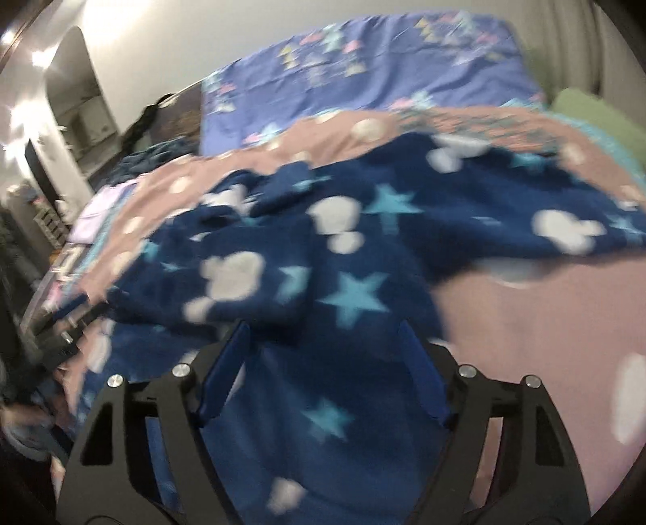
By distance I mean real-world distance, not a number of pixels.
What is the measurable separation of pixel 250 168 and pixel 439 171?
57.6 cm

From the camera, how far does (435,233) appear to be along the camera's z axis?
18.1 cm

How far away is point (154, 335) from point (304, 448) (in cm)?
19.3

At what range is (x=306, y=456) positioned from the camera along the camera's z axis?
109 mm

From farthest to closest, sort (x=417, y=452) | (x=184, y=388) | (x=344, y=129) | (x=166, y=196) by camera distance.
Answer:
(x=166, y=196)
(x=344, y=129)
(x=417, y=452)
(x=184, y=388)

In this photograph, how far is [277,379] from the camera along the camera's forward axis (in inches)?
5.95

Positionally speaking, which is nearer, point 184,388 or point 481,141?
point 184,388

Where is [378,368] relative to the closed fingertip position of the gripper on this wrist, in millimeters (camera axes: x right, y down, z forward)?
(33, 31, 8)

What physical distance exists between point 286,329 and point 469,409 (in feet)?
0.487

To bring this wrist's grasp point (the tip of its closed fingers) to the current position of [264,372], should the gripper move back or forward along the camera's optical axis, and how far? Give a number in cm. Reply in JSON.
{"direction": "forward", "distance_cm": 2.8}

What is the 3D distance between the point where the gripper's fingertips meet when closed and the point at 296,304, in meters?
0.067

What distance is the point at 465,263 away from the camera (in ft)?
0.548

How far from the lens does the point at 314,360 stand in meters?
0.156

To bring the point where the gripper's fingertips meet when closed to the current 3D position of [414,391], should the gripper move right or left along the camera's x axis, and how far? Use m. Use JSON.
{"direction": "right", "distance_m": 0.051}

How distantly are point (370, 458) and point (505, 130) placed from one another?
1.165ft

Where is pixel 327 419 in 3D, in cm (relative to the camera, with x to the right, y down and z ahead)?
(0.3, 9.5, 12.2)

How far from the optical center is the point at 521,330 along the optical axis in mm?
121

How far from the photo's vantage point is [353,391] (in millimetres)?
131

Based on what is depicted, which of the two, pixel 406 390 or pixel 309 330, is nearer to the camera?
pixel 406 390

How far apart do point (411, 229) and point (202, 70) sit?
1.404m

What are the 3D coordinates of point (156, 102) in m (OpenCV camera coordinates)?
(-0.926, -0.862, 0.950)

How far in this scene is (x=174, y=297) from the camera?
221mm

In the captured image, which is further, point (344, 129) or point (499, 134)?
point (344, 129)

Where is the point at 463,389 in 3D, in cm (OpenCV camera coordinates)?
(4.6, 4.3, 6.3)

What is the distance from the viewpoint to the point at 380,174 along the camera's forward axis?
0.834 ft

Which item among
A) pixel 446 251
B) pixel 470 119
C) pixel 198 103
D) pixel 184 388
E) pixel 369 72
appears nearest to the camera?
pixel 184 388

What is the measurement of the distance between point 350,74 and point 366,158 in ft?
2.415
